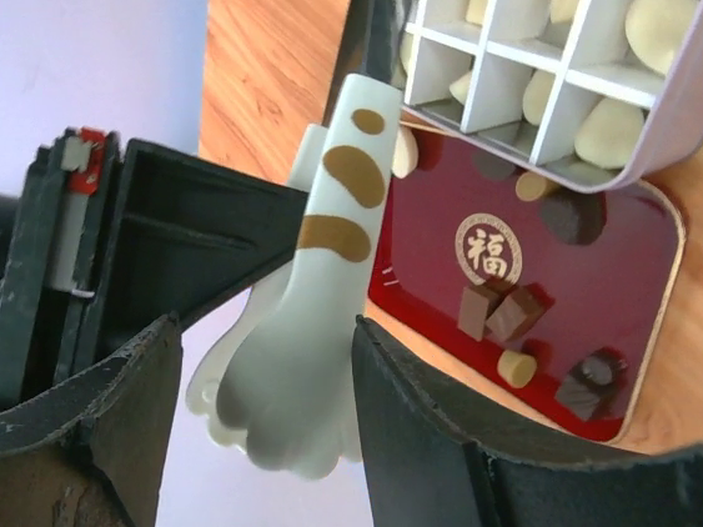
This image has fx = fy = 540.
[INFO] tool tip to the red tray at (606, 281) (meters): 0.243
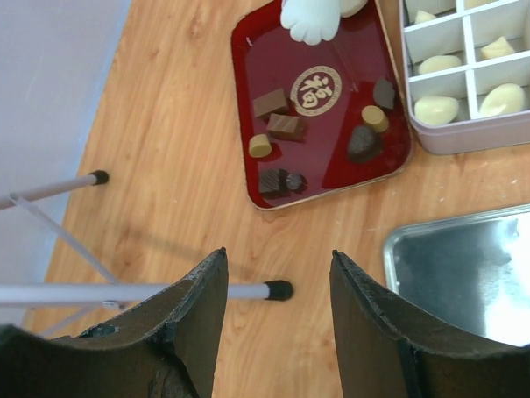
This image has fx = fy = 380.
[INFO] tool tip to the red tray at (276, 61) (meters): 0.333
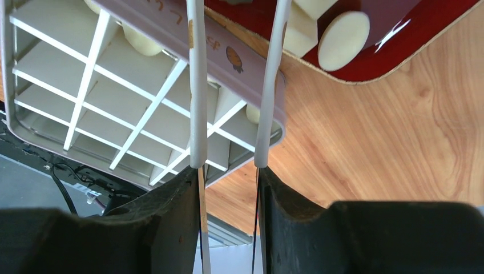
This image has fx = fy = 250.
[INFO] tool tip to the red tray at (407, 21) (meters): 0.151
